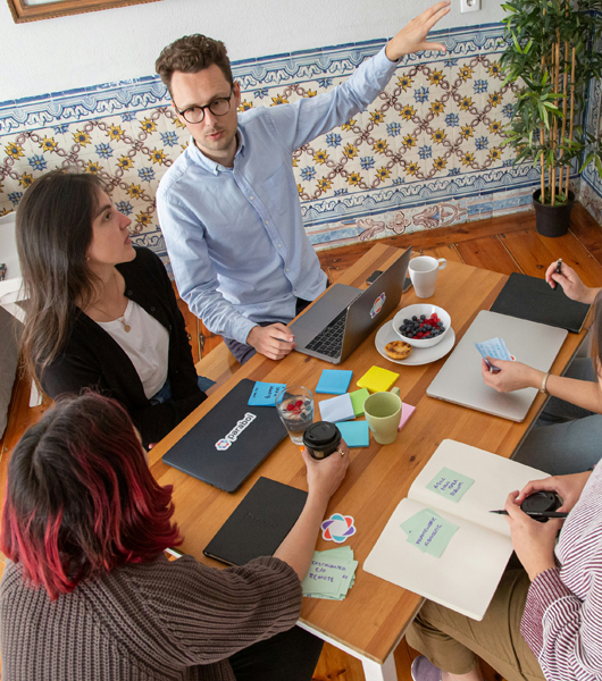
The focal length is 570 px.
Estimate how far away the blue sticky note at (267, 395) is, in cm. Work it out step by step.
Edge pixels: (248, 404), (286, 384)
Physical size ≈ 10.7 cm
Size in the image = √((286 − 248)² + (404 − 384)²) = 43 px
Depth = focal length × physical size ÷ size in the image = 570 × 10.7 ÷ 43 = 141.8 cm
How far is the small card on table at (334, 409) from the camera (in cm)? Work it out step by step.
Edge pixels: (320, 414), (352, 405)
Physical size ≈ 7.9 cm
Size in the image = √((352 − 320)² + (414 − 405)²) = 33 px
Depth = focal length × physical size ÷ size in the image = 570 × 7.9 ÷ 33 = 136.5 cm
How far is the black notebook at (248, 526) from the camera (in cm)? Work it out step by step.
Edge pixels: (290, 486), (228, 565)
Physical size ≈ 20.3 cm
Size in the image = √((290 − 228)² + (565 − 486)²) = 100 px
Depth = focal length × physical size ÷ size in the image = 570 × 20.3 ÷ 100 = 115.7 cm
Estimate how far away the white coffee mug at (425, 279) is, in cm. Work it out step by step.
Edge pixels: (427, 256), (427, 298)
Physical size ≈ 11.8 cm
Size in the image = 298 − 256 = 42 px
Depth = focal length × physical size ÷ size in the image = 570 × 11.8 ÷ 42 = 160.1 cm
